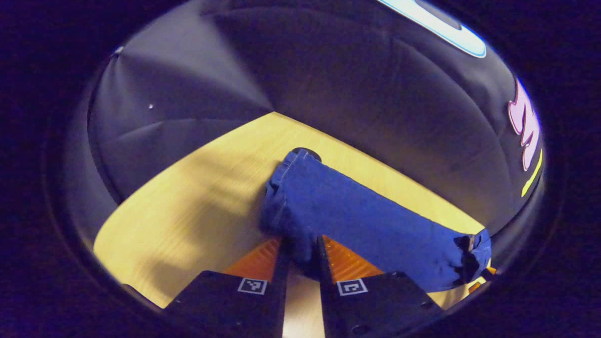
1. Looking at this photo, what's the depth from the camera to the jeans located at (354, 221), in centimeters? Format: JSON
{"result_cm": 18.6}
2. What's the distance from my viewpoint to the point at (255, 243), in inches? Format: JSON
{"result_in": 5.9}
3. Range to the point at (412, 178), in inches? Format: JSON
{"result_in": 13.8}
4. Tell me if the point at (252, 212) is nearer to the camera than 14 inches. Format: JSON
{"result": true}
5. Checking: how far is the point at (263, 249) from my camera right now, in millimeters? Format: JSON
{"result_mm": 106}
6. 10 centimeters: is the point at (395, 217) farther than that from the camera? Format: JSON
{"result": true}
